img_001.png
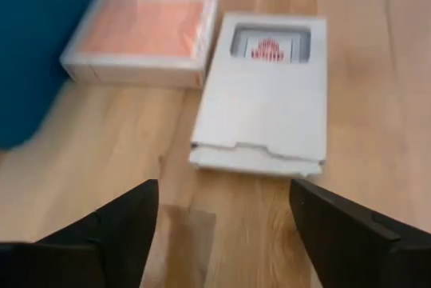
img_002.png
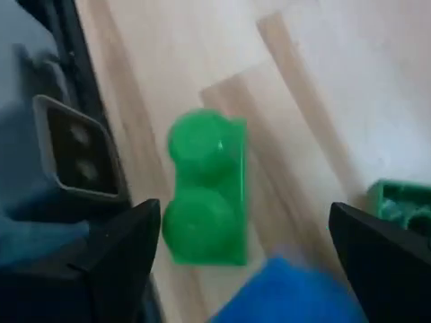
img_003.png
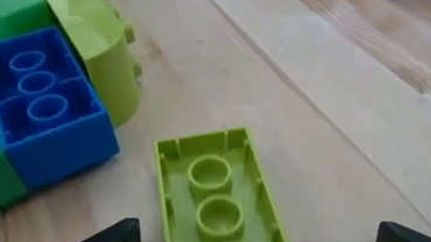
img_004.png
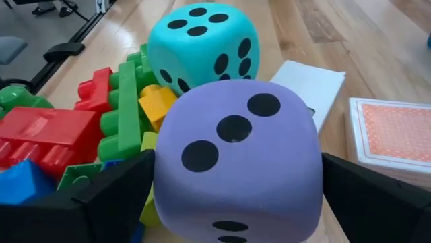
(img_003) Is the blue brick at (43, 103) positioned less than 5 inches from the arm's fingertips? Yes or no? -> Yes.
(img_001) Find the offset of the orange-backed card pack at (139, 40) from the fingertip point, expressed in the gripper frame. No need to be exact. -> 2 inches to the left, then 2 inches up, then 3 inches forward.
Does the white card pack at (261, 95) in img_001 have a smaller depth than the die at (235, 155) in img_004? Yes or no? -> No.
